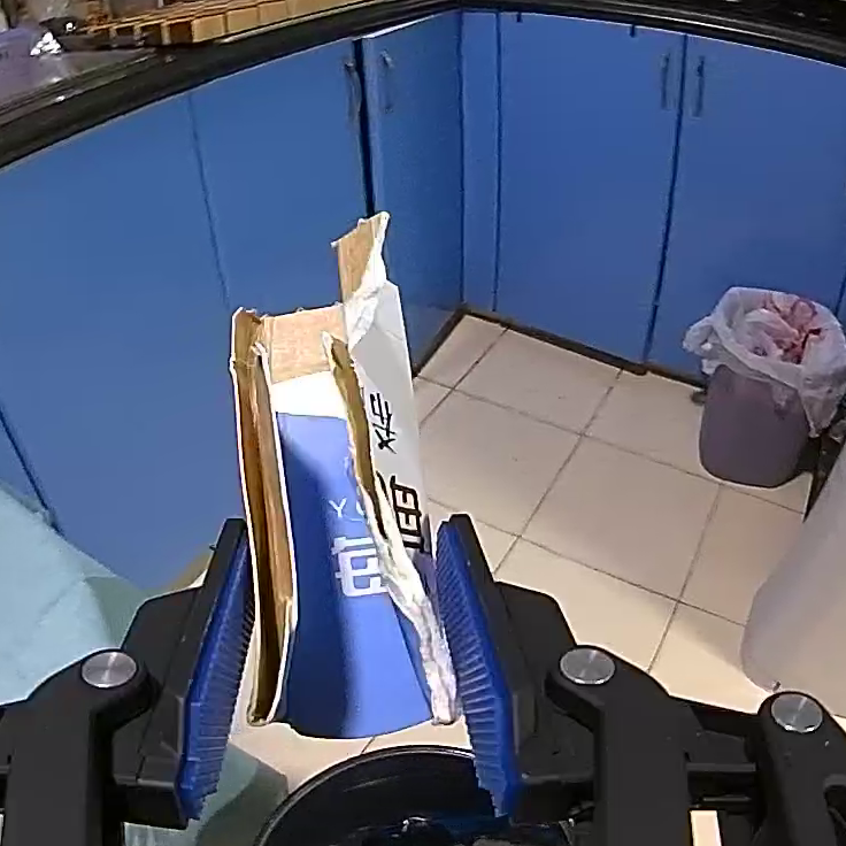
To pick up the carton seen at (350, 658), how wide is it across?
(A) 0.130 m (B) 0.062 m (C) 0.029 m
C
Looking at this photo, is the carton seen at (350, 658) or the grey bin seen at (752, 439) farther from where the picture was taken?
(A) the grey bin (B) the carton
A
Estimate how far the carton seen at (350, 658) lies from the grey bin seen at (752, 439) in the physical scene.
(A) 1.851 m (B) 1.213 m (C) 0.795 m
B
